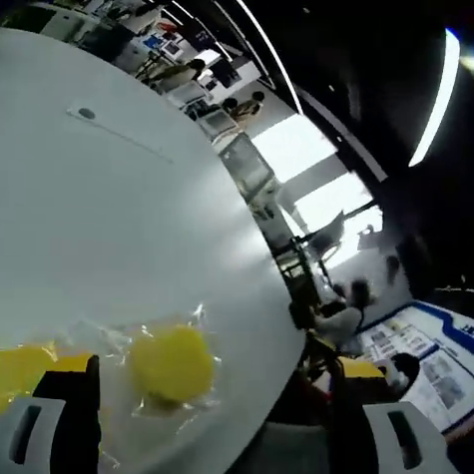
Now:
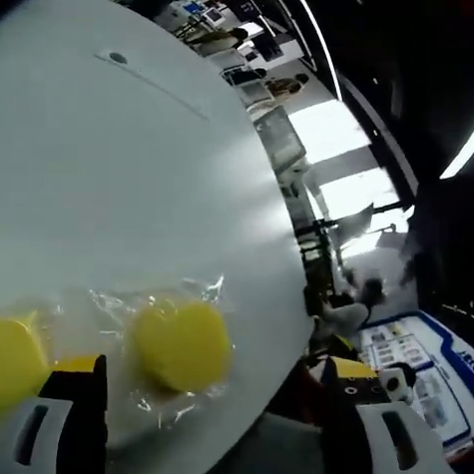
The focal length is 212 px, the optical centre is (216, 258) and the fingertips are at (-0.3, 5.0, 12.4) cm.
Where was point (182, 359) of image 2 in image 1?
[174, 373]
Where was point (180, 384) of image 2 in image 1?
[172, 395]
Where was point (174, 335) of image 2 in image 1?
[164, 353]
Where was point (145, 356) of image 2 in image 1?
[142, 375]
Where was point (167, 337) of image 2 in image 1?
[159, 355]
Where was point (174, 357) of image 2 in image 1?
[167, 372]
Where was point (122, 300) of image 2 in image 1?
[119, 331]
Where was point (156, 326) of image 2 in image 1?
[147, 348]
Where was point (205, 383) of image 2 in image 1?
[197, 394]
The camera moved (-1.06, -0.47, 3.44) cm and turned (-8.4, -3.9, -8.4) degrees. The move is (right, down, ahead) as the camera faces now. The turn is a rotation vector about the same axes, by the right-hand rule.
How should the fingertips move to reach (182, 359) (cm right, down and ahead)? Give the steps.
Same point in image 1: (174, 373)
Lens distortion: too large to triangulate
Estimated depth ≈ 14.2 cm
Right of the camera ≈ -2.5 cm
Down from the camera ≈ 7.5 cm
From the fingertips = (right, down, depth) − fingertips = (-2.5, 7.5, 14.2) − (-0.3, 5.0, 12.4) = (-2.2, 2.5, 1.8) cm
Between the fingers? no
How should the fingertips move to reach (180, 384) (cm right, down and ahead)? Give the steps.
Same point in image 1: (172, 395)
Lens distortion: too large to triangulate
Estimated depth ≈ 13.6 cm
Right of the camera ≈ -2.7 cm
Down from the camera ≈ 9.4 cm
From the fingertips = (right, down, depth) − fingertips = (-2.7, 9.4, 13.6) − (-0.3, 5.0, 12.4) = (-2.4, 4.4, 1.2) cm
Between the fingers? no
